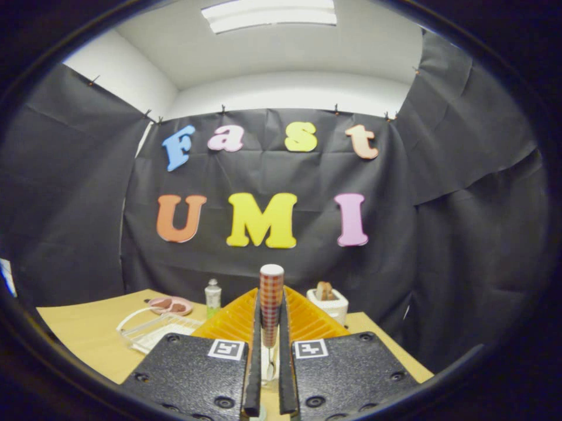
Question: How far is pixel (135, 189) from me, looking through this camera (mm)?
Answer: Depth: 943 mm.

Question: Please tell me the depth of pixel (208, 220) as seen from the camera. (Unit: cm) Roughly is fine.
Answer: Pixel (208, 220) sits about 94 cm away.

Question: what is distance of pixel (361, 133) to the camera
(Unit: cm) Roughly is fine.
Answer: Estimated at 107 cm.

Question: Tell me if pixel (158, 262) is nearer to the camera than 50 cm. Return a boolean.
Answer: false

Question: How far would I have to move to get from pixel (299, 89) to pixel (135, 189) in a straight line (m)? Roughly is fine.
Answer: Around 1.56 m.

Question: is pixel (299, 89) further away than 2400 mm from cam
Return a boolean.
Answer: false

